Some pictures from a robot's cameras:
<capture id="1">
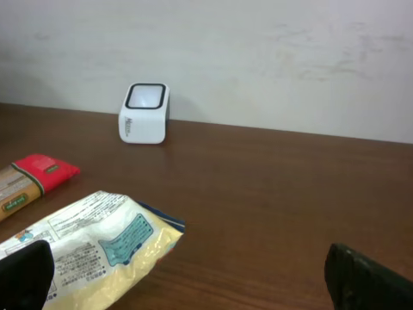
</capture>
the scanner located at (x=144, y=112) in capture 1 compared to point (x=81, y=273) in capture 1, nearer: point (x=81, y=273) in capture 1
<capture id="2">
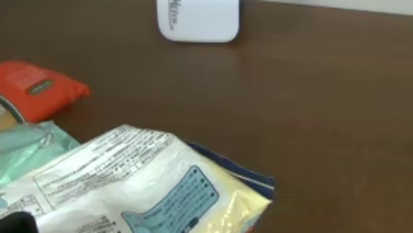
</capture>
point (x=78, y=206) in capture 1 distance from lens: 0.312 metres
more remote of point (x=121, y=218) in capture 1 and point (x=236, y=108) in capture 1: point (x=236, y=108) in capture 1
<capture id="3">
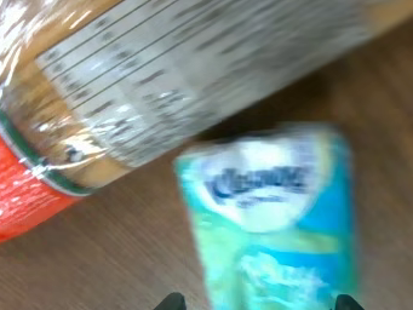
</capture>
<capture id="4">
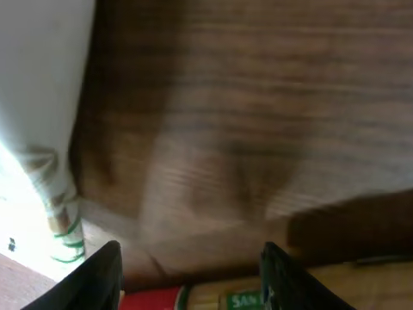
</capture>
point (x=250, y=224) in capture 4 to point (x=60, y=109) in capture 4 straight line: 0.076 metres
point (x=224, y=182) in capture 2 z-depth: 0.289 metres
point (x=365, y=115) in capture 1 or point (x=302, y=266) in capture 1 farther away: point (x=365, y=115) in capture 1
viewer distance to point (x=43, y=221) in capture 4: 0.100 metres
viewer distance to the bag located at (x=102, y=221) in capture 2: 0.289 metres
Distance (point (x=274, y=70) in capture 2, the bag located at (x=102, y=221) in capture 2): 0.262 metres
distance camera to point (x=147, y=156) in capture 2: 0.332 metres
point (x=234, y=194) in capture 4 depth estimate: 0.102 metres
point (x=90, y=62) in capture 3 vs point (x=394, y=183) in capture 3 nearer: point (x=90, y=62) in capture 3
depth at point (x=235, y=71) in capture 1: 0.583 metres
